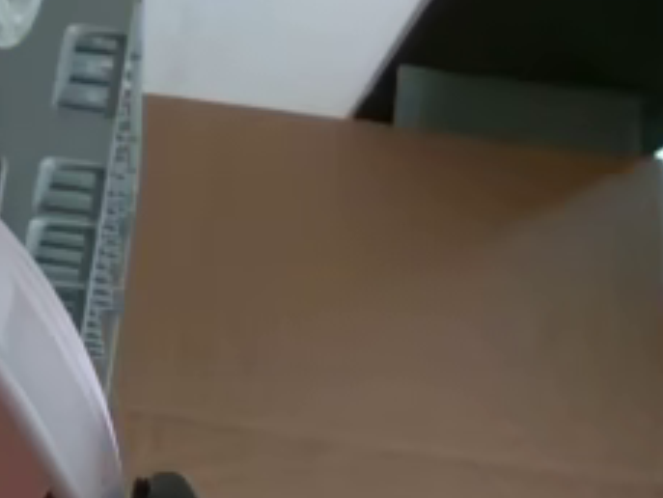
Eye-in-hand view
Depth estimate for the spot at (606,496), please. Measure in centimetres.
It's about 126.7 centimetres away.

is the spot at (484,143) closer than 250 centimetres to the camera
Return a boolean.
True

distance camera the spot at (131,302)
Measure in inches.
Maybe 45.9 inches.

